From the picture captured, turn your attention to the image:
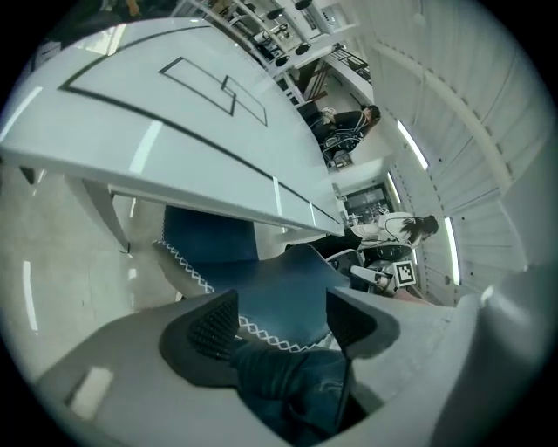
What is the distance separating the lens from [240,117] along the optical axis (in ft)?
0.443

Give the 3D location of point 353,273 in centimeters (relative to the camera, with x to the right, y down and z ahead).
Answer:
(18.3, 11.8, 29.3)

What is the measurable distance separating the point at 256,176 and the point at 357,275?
315 mm

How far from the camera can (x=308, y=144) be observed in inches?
17.33

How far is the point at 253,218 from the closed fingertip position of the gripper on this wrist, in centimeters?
8.5

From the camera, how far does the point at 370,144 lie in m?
3.608

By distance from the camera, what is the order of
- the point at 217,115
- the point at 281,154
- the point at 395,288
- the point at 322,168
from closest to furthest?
the point at 217,115, the point at 281,154, the point at 395,288, the point at 322,168

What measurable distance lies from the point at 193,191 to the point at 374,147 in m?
5.514

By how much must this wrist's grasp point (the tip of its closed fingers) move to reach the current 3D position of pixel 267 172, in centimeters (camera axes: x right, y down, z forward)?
(-2.4, -12.1, 4.9)

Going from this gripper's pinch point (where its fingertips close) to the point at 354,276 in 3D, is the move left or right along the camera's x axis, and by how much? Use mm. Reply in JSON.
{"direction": "right", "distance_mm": 179}

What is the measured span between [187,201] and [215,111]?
0.100 metres

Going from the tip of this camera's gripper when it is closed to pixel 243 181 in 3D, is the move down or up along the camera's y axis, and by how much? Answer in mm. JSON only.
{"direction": "up", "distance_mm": 97}

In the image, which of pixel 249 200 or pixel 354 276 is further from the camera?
pixel 354 276

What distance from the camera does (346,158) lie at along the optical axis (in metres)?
4.089

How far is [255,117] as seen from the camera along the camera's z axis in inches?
6.50

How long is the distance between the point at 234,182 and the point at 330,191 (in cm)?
53.7

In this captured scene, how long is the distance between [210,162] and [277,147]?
0.483 ft

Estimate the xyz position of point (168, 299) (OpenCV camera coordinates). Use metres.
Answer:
(-0.594, 0.395, 0.525)

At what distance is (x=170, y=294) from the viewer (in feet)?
1.784

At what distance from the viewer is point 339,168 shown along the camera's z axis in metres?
4.289

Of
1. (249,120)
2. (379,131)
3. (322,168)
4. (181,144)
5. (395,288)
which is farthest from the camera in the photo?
(379,131)

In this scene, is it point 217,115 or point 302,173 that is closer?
point 217,115

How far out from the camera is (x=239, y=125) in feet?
0.428

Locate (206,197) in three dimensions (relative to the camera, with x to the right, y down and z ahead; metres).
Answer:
(-0.055, -0.021, 0.090)

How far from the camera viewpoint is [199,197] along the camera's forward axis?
0.088 metres

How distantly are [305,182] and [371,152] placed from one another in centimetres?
519.7

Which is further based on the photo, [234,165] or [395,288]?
[395,288]
